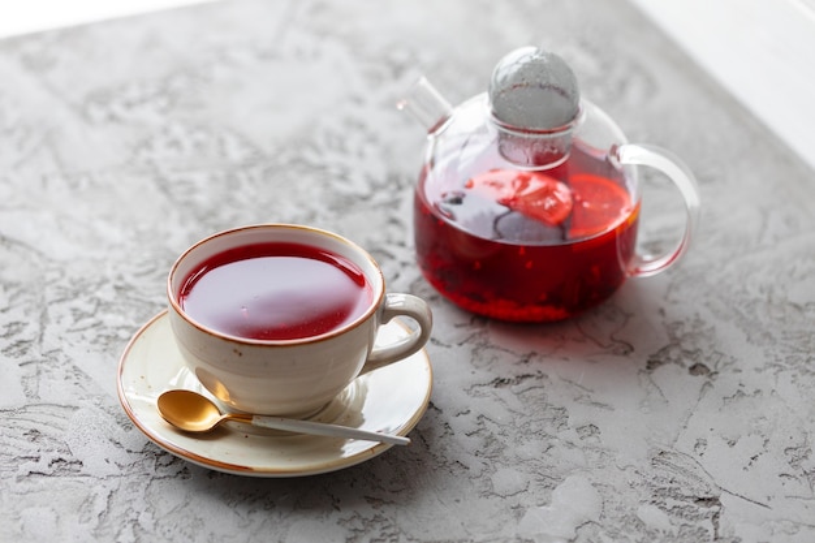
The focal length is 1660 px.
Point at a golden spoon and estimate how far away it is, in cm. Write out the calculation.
Position in the image: (210, 418)
Edges: (158, 403), (408, 442)
Span in the image = √((408 − 158)² + (442 − 403)²) = 253 px
Physical span ≈ 12.9 cm
Distance from the camera = focal length × physical span / span in the image = 1660 × 12.9 / 253 = 84.6 cm
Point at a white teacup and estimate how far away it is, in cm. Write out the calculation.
Position in the image: (287, 357)
Edges: (169, 315), (427, 336)
Span in the image = √((427 − 169)² + (336 − 315)²) = 259 px
Physical span ≈ 12.9 cm
Distance from the camera = focal length × physical span / span in the image = 1660 × 12.9 / 259 = 82.7 cm
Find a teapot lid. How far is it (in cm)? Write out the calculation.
Position in the image: (534, 91)
Edges: (491, 78), (578, 106)
Span in the image = √((578 − 491)² + (106 − 78)²) = 91 px
Physical span ≈ 5.0 cm
Distance from the camera = focal length × physical span / span in the image = 1660 × 5.0 / 91 = 91.2 cm
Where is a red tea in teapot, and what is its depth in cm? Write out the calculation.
Position in the image: (526, 238)
Edges: (417, 244), (635, 231)
Span in the image = √((635 − 417)² + (244 − 231)²) = 218 px
Physical span ≈ 12.6 cm
Distance from the camera = focal length × physical span / span in the image = 1660 × 12.6 / 218 = 95.9 cm
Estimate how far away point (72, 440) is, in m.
0.871
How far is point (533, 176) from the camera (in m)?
0.961
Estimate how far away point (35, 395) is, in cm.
90.1
